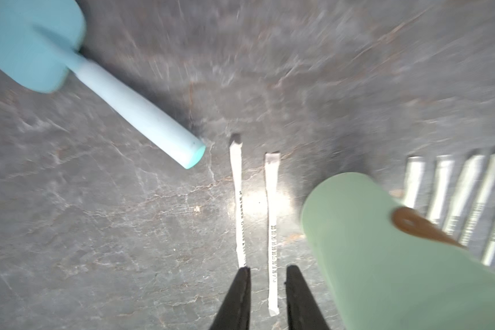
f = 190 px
Someone named the side of the light-blue tool handle that the teal trowel is on and got it wrong. Which side did they name, left or right? Right
Suppose the photo fades out column by column, beginning on the right. Is the teal trowel gone before the middle of the picture? No
From the wrist camera's view, which side of the light-blue tool handle faces toward the gripper: right or left? Right
